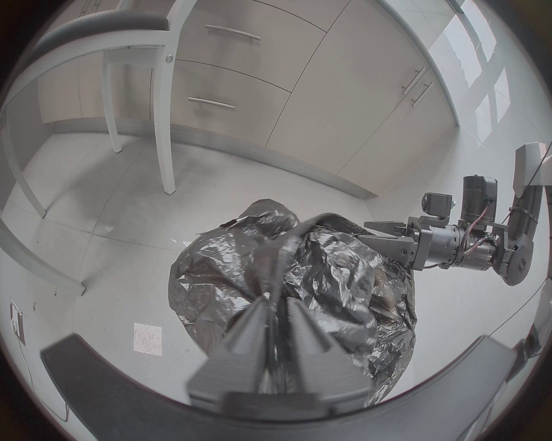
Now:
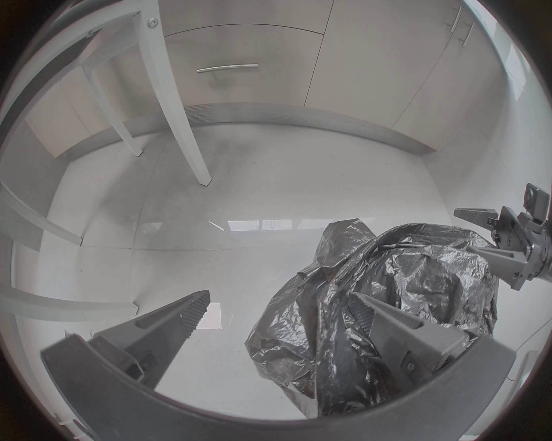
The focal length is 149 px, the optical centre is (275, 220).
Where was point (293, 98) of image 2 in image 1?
[258, 138]
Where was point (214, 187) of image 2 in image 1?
[176, 197]
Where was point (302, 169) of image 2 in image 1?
[252, 197]
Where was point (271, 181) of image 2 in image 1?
[224, 202]
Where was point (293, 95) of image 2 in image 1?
[257, 136]
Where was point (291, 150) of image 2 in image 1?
[248, 181]
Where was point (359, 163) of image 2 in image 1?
[304, 199]
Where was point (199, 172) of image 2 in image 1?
[166, 181]
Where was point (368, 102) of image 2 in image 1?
[318, 151]
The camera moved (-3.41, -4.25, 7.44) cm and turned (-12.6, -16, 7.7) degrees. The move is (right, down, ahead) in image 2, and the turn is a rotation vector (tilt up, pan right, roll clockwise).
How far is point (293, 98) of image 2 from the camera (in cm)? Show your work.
Match in image 1: (258, 138)
Lens distortion: too large to triangulate
Estimated depth ≈ 36.7 cm
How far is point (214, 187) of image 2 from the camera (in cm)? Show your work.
Match in image 1: (176, 197)
Lens distortion: too large to triangulate
Estimated depth ≈ 37.2 cm
